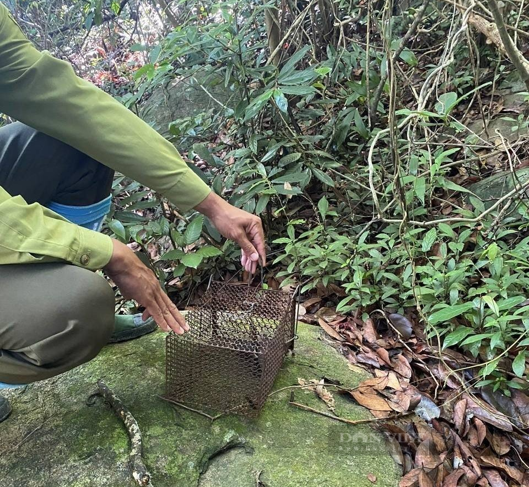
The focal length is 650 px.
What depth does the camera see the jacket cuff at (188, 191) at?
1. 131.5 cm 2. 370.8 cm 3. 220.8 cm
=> 1. 131.5 cm
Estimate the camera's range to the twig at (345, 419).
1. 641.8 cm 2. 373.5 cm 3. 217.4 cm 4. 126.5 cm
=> 4. 126.5 cm
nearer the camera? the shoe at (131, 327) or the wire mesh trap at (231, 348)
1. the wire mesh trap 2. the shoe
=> 1. the wire mesh trap
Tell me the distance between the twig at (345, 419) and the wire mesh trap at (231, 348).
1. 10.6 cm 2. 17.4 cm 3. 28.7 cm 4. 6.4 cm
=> 3. 28.7 cm
